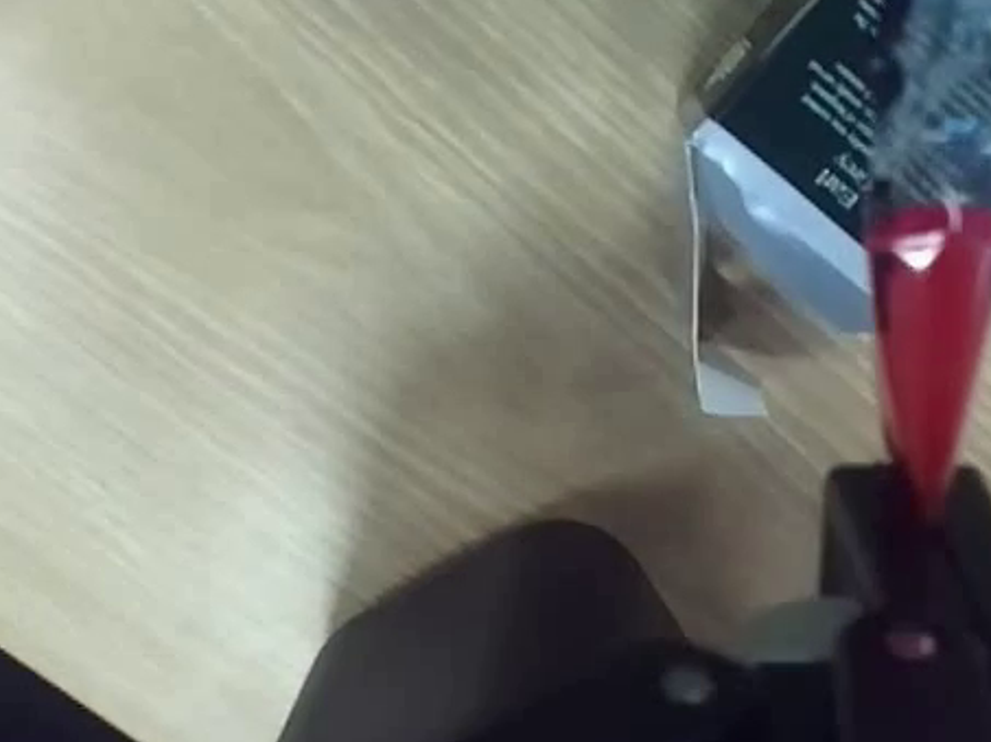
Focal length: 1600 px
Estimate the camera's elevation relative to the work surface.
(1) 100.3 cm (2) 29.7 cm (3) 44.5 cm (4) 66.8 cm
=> (3) 44.5 cm
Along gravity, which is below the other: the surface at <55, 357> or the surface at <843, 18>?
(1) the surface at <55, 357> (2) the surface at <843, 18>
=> (1) the surface at <55, 357>
